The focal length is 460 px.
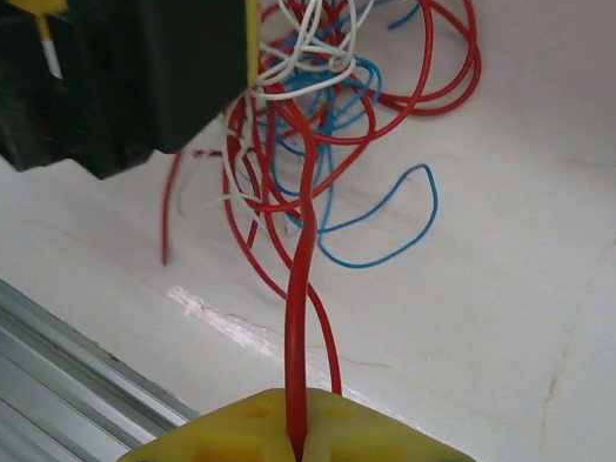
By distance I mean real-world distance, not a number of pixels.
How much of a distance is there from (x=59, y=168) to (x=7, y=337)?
123 millimetres

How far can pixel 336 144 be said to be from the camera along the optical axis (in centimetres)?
23.3

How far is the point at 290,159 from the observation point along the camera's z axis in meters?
0.25

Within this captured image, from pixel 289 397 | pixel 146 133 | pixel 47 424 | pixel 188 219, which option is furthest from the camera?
pixel 47 424

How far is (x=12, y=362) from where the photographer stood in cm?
30.4

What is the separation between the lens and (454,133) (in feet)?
0.76

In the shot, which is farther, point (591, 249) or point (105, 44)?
point (591, 249)

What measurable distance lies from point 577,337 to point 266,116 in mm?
190

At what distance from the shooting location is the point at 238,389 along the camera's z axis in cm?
26.4

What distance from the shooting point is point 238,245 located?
26.2cm

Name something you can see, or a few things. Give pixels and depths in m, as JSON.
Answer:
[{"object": "knot", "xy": [306, 95], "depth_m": 0.247}]

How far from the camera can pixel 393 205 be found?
0.24 meters

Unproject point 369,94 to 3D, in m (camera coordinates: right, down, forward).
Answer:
(0.031, -0.070, 0.241)

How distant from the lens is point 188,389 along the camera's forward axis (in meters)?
0.27

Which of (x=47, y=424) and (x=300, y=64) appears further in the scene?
(x=47, y=424)

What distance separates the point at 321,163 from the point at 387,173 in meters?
0.04

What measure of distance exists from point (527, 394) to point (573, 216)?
0.09 meters

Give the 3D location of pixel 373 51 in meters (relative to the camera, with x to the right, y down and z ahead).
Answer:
(0.033, -0.092, 0.241)
